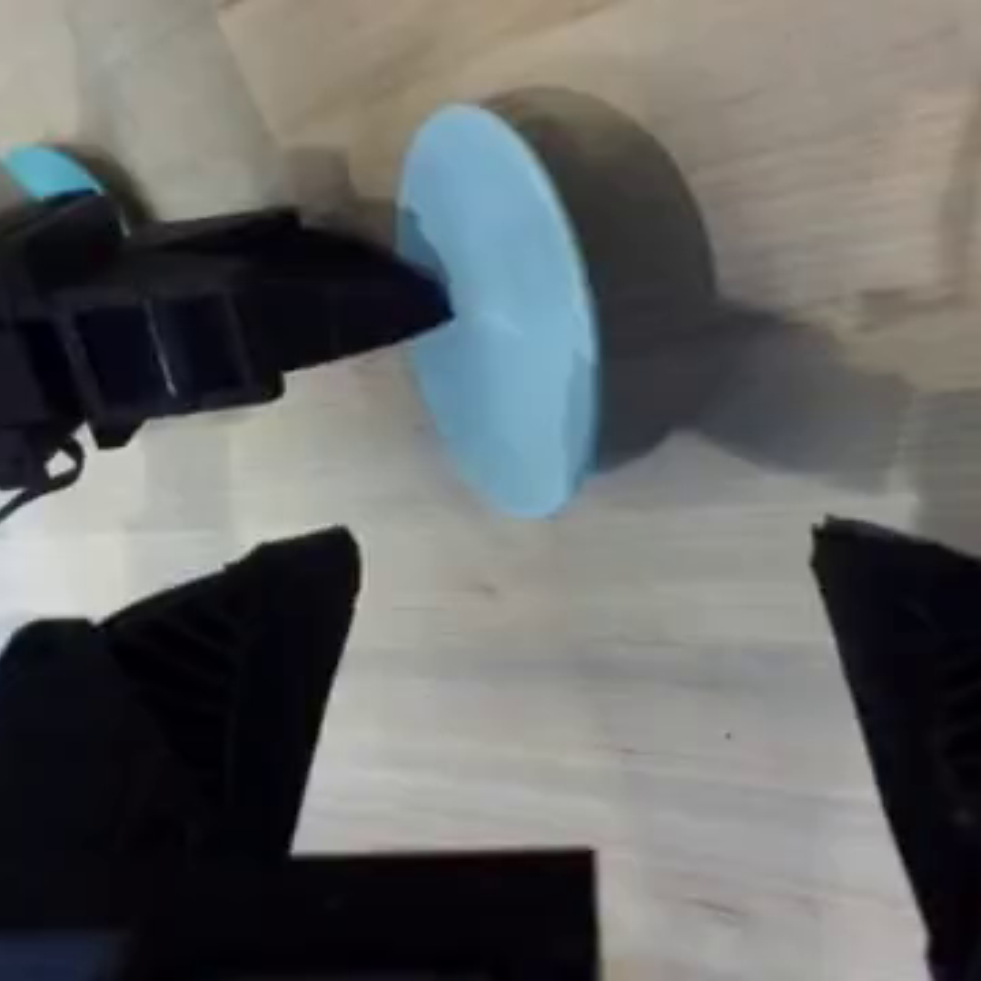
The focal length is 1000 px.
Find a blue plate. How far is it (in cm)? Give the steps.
Position in the image: (502, 366)
Endpoints: (480, 109), (520, 516)
Size in the image = sqrt((520 - 480)^2 + (516 - 109)^2) = 409 px
Physical size ≈ 11.2 cm
Distance = focal length * physical size / size in the image = 1000 * 11.2 / 409 = 27.4 cm
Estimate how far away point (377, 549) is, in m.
0.383
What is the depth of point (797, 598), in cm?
28.9
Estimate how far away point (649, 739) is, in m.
0.341
